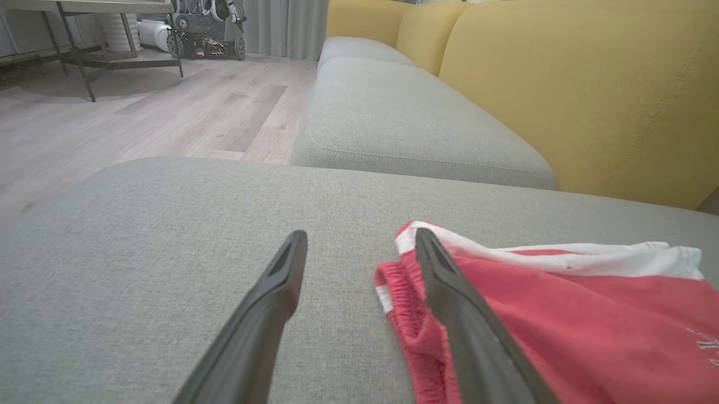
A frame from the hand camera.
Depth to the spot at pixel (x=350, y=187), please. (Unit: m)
0.328 meters

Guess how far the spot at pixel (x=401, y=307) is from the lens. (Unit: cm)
17.6 centimeters

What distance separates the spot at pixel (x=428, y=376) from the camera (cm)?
15.0 centimeters

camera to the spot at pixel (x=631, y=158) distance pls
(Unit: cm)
49.5 centimeters

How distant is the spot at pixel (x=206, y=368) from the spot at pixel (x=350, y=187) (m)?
0.280 meters

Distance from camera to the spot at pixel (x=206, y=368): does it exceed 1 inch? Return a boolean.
True

